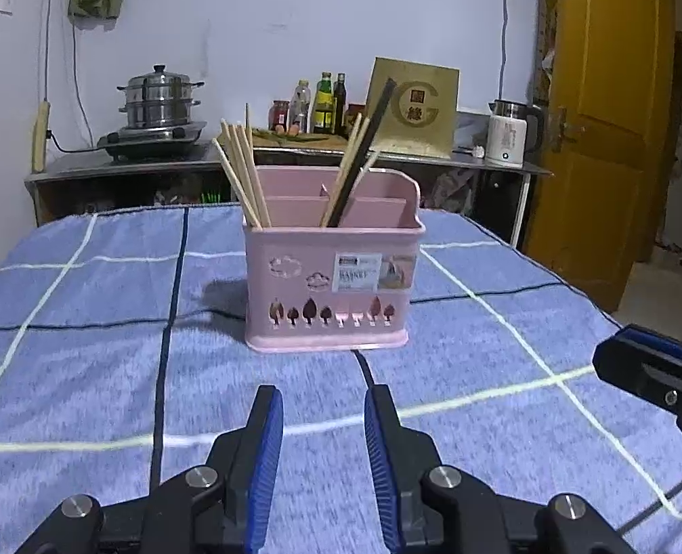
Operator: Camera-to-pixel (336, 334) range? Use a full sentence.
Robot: The distance from the camera to pixel (336, 334) comes out to 1.2 ft.
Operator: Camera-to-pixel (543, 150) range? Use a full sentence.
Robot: The distance from the camera to pixel (543, 150) comes out to 4.6 ft.
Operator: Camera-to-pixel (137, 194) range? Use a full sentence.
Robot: The distance from the camera to pixel (137, 194) comes out to 4.3 ft.
